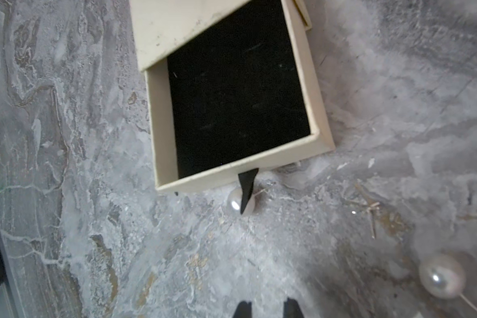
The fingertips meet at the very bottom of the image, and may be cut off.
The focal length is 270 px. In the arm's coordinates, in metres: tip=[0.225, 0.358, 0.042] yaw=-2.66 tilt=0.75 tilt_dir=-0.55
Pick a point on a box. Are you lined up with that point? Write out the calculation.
Box: pixel (218, 8)
Where the gripper would land, going straight down: (299, 294)
Offset right in the image ≈ -0.020 m
Offset up in the image ≈ 0.111 m
Image right, in the arm's axes = (cos(yaw), sin(yaw)) = (cos(-2.66), sin(-2.66)) = (-0.886, -0.463)
Image up, in the arm's axes = (-sin(yaw), cos(yaw)) = (0.463, -0.886)
Move = offset right × image right + offset up × image up = -0.020 × (-0.886, -0.463) + 0.111 × (0.463, -0.886) = (0.069, -0.089) m
New position = tip + move = (0.225, 0.358) + (0.069, -0.089) = (0.294, 0.269) m
Distance to move = √(0.069² + (-0.089)²) = 0.113 m
Lined up (within 0.02 m)? 0.113 ≥ 0.02, so no
